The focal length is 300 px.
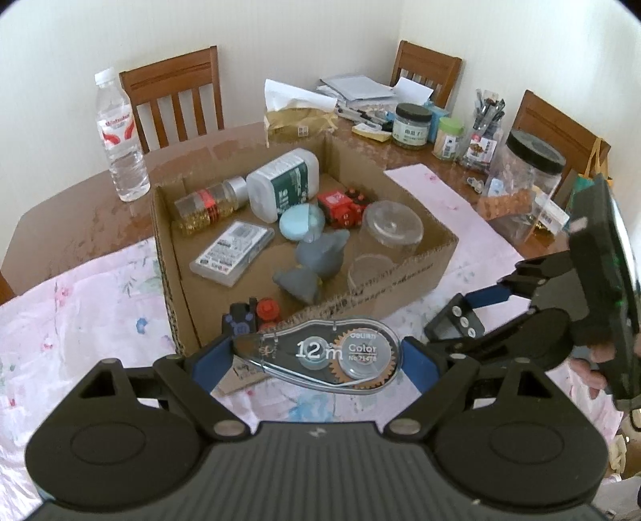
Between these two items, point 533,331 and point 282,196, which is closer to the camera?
point 533,331

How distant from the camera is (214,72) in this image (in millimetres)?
919

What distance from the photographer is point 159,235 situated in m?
0.26

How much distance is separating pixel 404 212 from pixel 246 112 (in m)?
1.19

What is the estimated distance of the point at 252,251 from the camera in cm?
30.1

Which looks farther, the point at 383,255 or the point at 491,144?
the point at 491,144

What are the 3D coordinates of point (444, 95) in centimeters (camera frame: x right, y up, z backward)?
(55.9, 76.2, -106.6)

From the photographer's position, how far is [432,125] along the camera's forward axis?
1.701ft

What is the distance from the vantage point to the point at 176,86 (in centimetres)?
88.2

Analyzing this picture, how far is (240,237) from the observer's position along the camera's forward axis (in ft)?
1.04

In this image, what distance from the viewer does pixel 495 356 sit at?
0.536 ft

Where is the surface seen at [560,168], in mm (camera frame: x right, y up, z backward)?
(308, 128, -268)

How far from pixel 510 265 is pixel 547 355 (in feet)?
0.81

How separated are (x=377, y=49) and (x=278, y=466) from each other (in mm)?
1644

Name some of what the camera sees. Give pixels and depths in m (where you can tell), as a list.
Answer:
- clear correction tape dispenser (321, 357)
- water bottle (120, 136)
- large clear jar (521, 188)
- gold tissue pack (301, 118): 0.482 m
- open cardboard box (401, 277): 0.234 m
- red toy train (341, 204): 0.324 m

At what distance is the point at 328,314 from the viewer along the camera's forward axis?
0.21 meters

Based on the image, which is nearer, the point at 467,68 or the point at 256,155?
the point at 256,155

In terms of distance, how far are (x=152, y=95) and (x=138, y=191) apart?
0.75 meters
